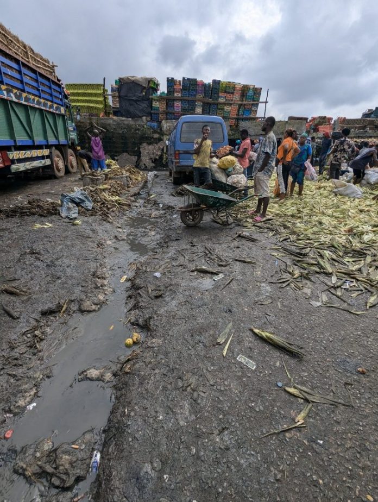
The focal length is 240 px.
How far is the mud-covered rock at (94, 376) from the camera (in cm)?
227.5
